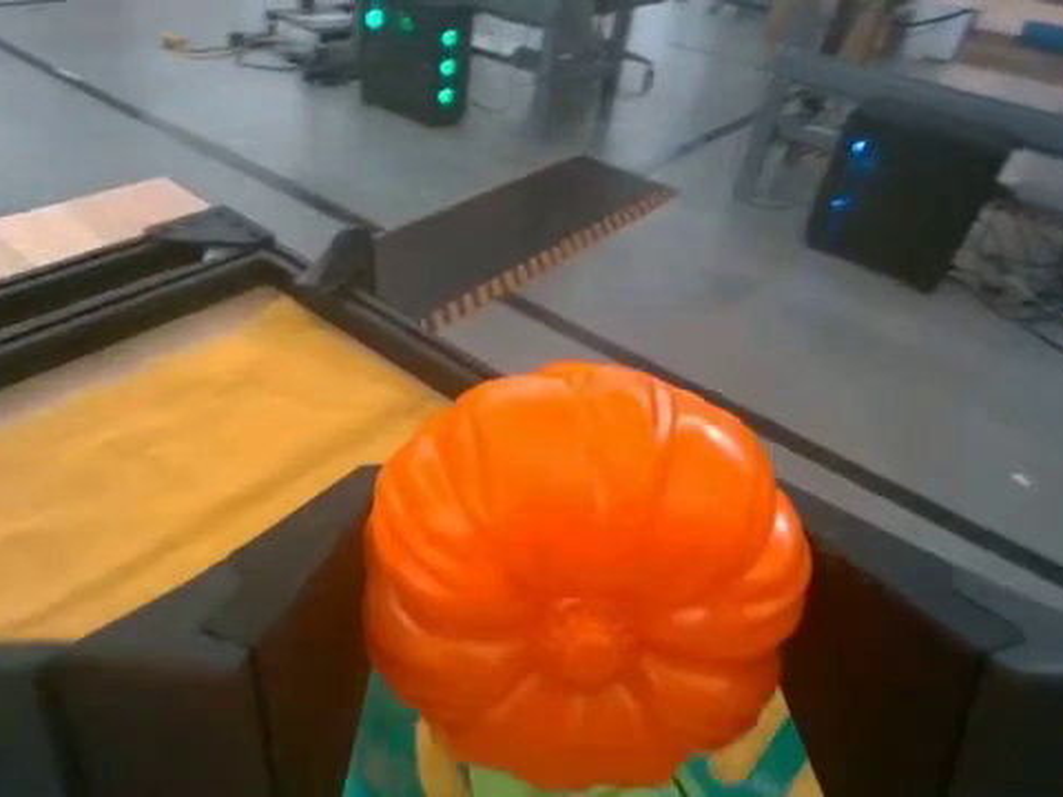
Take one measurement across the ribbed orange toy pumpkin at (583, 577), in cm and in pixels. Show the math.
Physical size ~ 4.8 cm
Edges: (374, 507), (780, 643)
Size in the image = sqrt((780 - 374)**2 + (643 - 507)**2) = 428 px
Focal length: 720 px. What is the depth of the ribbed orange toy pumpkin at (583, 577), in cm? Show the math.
Depth = focal length * physical size / size in the image = 720 * 4.8 / 428 = 8.1 cm
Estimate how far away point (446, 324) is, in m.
1.948
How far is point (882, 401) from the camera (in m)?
2.001
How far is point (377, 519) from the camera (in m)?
0.086
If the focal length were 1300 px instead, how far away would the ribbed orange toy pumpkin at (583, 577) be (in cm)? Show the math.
Depth = focal length * physical size / size in the image = 1300 * 4.8 / 428 = 14.6 cm
